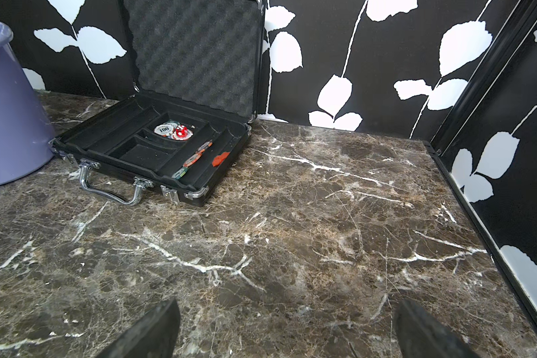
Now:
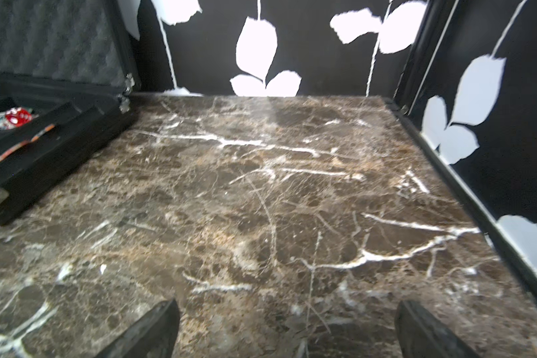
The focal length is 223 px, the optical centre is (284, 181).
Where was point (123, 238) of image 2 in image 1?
[272, 224]
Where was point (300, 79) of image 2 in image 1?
[361, 119]
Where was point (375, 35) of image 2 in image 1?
[426, 96]
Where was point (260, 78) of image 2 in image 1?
[331, 115]
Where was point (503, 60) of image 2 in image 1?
[518, 140]
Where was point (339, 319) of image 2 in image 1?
[403, 287]
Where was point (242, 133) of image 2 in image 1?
[325, 160]
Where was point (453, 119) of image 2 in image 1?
[477, 170]
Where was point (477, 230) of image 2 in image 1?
[485, 251]
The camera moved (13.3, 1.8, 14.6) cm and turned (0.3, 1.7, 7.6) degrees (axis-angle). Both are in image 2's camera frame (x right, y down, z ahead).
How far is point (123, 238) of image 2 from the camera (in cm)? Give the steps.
Match in image 1: (272, 224)
Lens distortion: small
Without the rotation = (272, 224) rotated by (-0.3, -1.7, -7.6) degrees = (271, 227)
Parallax in x = 271 − 123 = 148 px
Pixels from centre = 271 − 284 = -13 px
Depth = (focal length × move right − pixels from centre × move ahead) / parallax = (223 × 13.3 − (-13) × 14.6) / 148 = (2965.9 − (-189.8)) / 148 = 3155.7 / 148 = 21.3 cm
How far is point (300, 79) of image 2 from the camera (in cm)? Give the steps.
Match in image 1: (361, 119)
Lens distortion: small, but non-square pixels can throw off triangulation
Depth ≈ 45.7 cm
